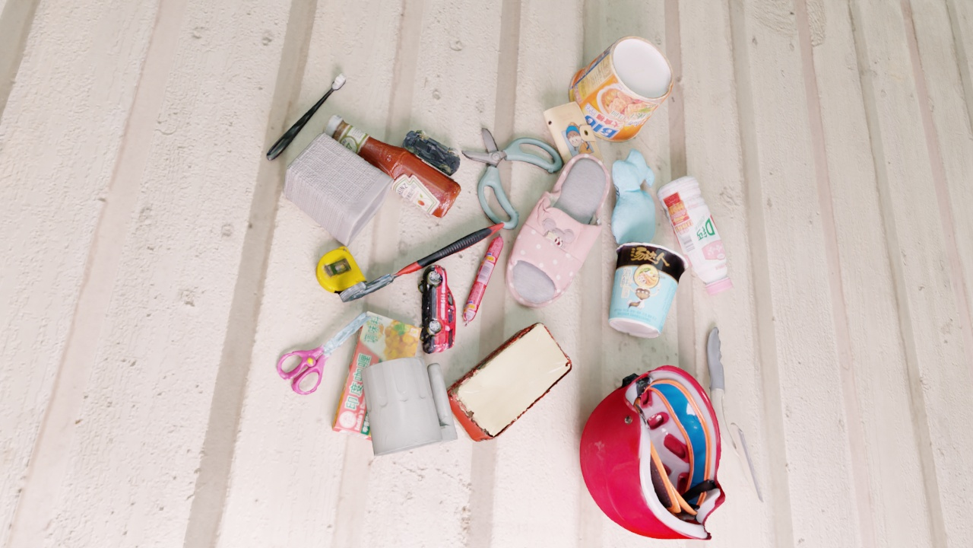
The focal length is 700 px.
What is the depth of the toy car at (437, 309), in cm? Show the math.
Endpoints: (434, 264), (439, 352)
Actual size: about 11.9 cm
Size in pixels = sqrt((439 - 434)^2 + (352 - 264)^2) = 88 px
Depth = focal length * actual size / size in pixels = 700 * 11.9 / 88 = 94.7 cm
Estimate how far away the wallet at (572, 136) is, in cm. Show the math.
Endpoints: (574, 101), (598, 159)
Actual size: about 10.0 cm
Size in pixels = sqrt((598 - 574)^2 + (159 - 101)^2) = 63 px
Depth = focal length * actual size / size in pixels = 700 * 10.0 / 63 = 111.1 cm
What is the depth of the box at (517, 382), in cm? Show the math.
Endpoints: (460, 424), (559, 345)
Actual size: about 16.9 cm
Size in pixels = sqrt((559 - 460)^2 + (424 - 345)^2) = 127 px
Depth = focal length * actual size / size in pixels = 700 * 16.9 / 127 = 93.1 cm
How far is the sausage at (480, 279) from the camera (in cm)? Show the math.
Endpoints: (500, 234), (464, 324)
Actual size: about 13.8 cm
Size in pixels = sqrt((500 - 464)^2 + (324 - 234)^2) = 97 px
Depth = focal length * actual size / size in pixels = 700 * 13.8 / 97 = 99.6 cm
